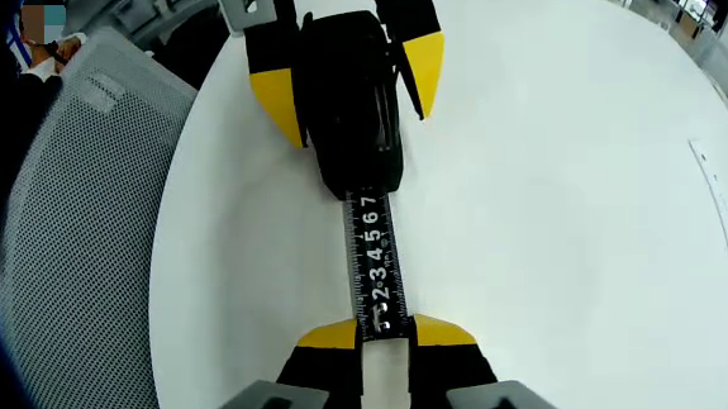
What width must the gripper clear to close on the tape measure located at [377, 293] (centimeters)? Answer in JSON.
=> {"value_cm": 2.4}
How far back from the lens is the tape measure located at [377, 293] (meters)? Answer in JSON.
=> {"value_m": 0.122}
